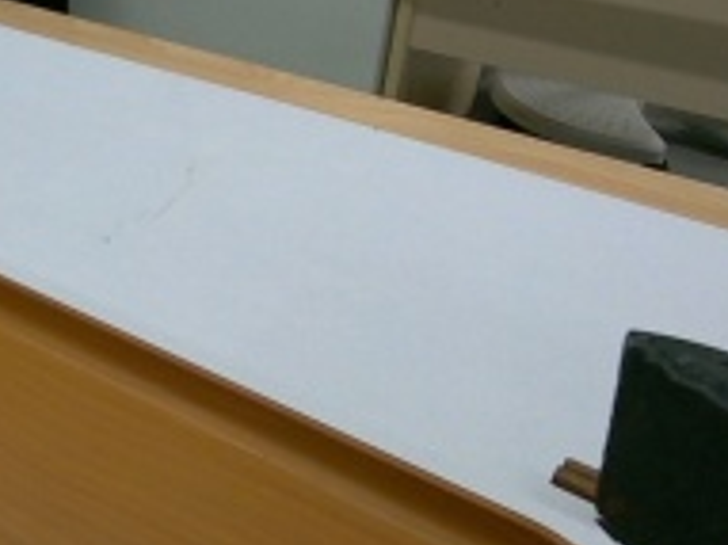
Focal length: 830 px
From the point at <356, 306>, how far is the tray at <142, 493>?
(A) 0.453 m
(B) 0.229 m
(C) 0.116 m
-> (C)
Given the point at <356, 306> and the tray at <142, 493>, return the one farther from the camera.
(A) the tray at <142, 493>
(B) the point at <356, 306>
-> (B)
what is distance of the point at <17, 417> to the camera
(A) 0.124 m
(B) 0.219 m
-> (B)
